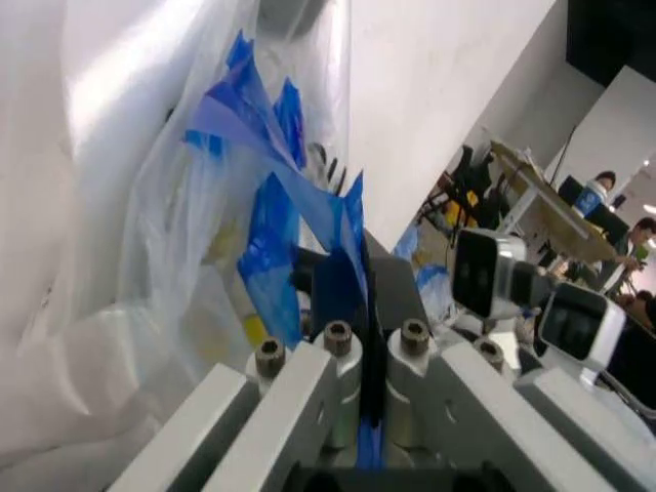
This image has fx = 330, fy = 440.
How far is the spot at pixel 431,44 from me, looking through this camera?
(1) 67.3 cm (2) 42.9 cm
(2) 42.9 cm
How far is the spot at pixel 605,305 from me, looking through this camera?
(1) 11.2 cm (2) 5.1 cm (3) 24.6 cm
(3) 24.6 cm
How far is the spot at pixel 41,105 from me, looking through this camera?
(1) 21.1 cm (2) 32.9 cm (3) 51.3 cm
(1) 21.1 cm
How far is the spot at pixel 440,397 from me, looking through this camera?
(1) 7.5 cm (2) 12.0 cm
(1) 7.5 cm
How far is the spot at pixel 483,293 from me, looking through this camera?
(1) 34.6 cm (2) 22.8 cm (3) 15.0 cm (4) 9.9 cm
(2) 22.8 cm
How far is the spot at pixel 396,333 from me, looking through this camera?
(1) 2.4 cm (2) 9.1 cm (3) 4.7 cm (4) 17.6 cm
(2) 9.1 cm
